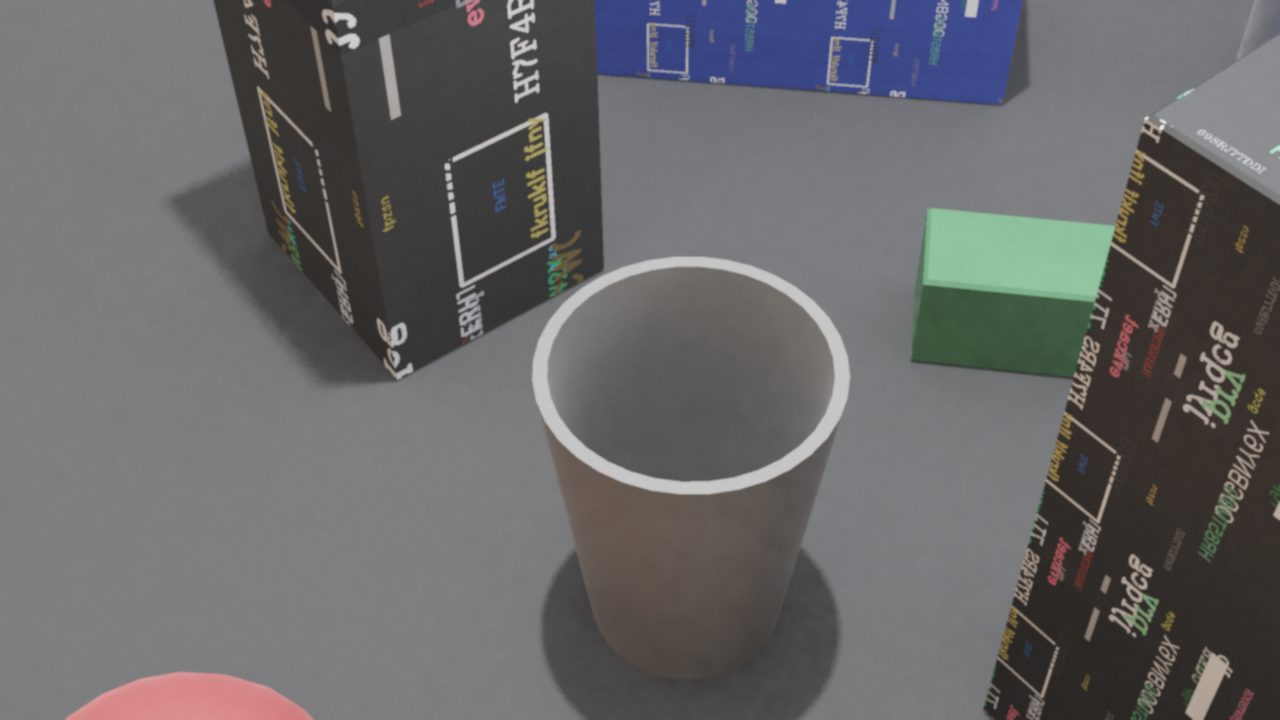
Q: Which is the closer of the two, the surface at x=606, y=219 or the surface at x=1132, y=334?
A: the surface at x=1132, y=334
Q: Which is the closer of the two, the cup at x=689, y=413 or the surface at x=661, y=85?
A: the cup at x=689, y=413
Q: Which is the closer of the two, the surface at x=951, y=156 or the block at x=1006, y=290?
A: the block at x=1006, y=290
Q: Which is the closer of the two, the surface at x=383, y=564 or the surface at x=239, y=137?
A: the surface at x=383, y=564
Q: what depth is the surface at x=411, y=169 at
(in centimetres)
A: 41.7 cm
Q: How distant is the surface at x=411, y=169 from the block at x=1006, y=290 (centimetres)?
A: 15.5 cm
